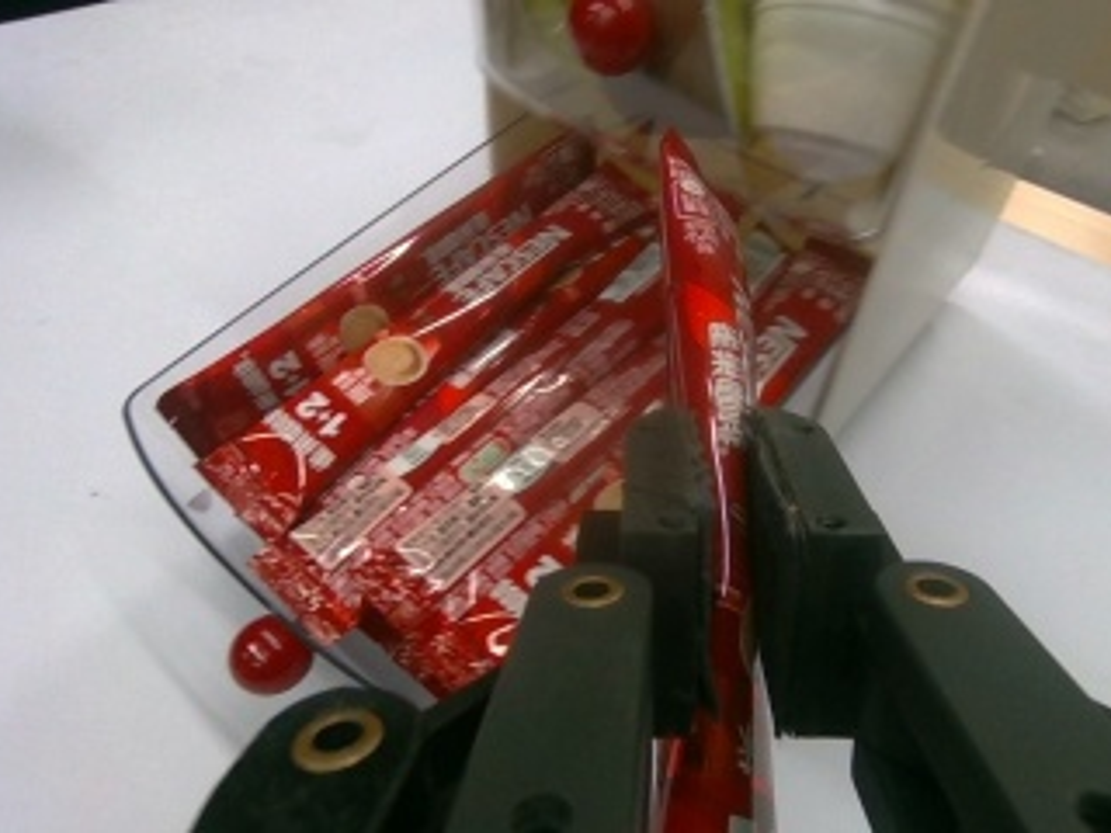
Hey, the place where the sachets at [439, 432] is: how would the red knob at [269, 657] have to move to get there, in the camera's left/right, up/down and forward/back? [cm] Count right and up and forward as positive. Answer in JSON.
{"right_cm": 3.0, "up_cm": 4.7, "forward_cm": 2.2}
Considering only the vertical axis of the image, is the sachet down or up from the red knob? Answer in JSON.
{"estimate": "up"}
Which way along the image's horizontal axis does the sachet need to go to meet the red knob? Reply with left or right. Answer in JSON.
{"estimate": "left"}
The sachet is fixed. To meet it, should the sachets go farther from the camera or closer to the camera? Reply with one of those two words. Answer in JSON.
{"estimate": "closer"}
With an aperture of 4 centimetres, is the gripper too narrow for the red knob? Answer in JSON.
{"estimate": false}
